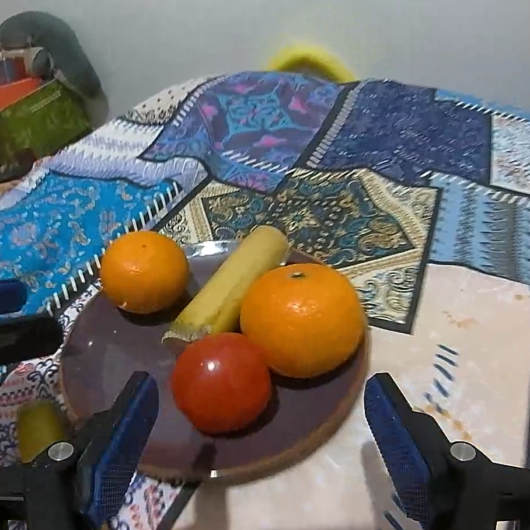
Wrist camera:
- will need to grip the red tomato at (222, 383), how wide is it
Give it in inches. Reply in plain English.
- To grasp the red tomato at (222, 383), the gripper must open about 1.9in.
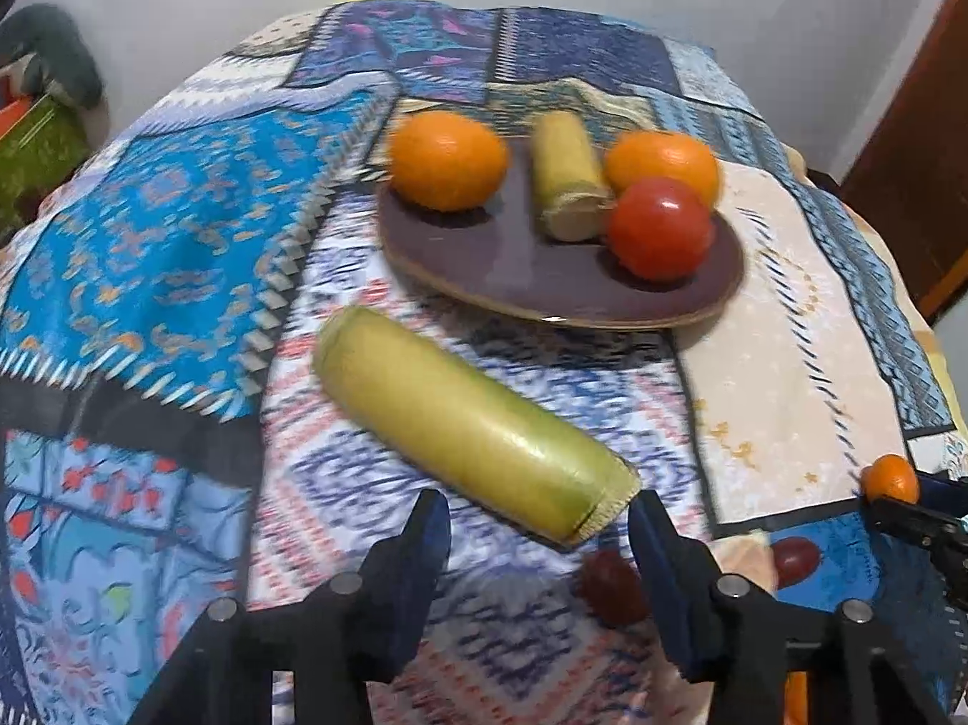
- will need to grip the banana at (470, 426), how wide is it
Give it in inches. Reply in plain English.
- To grasp the banana at (470, 426), the gripper must open about 1.4in.
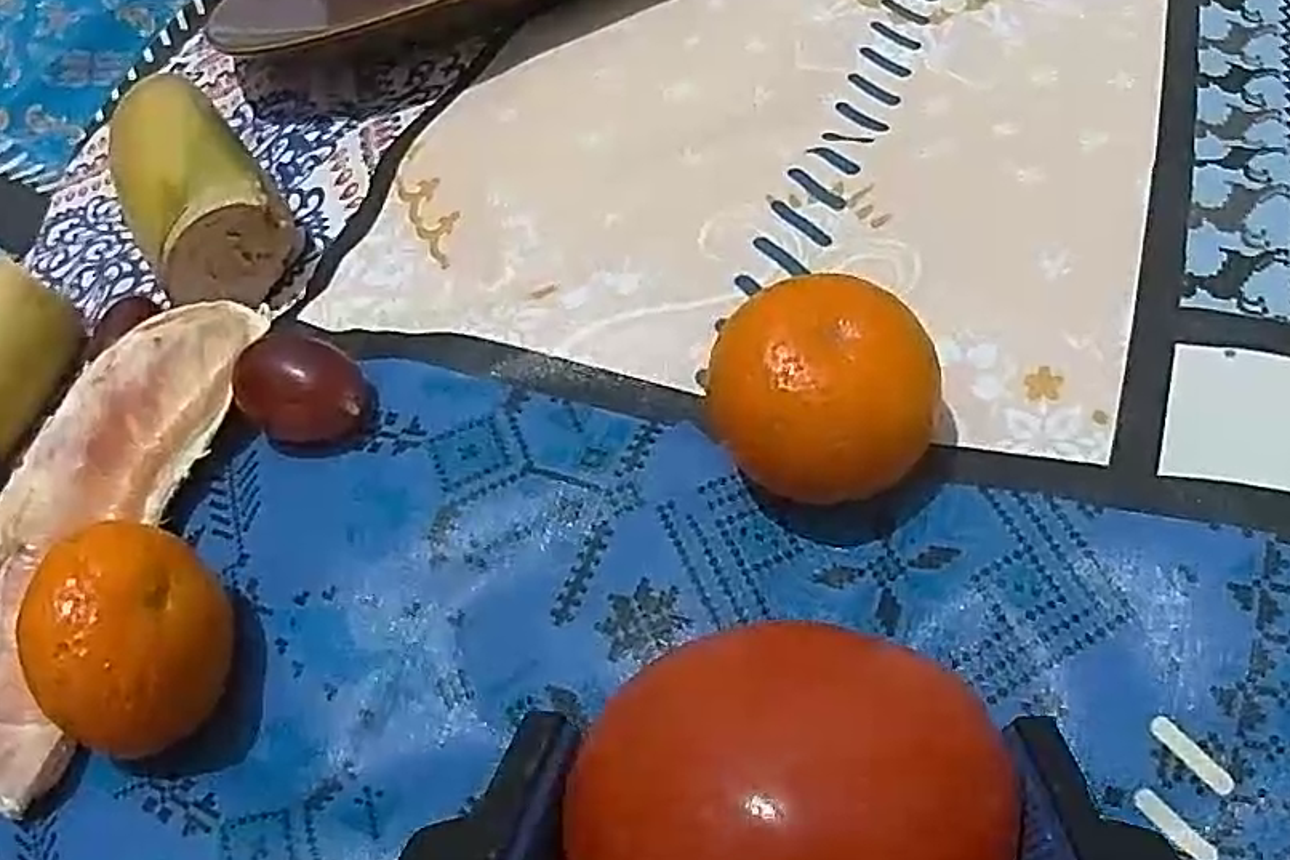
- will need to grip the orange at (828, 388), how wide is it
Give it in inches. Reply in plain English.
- To grasp the orange at (828, 388), the gripper must open about 1.3in.
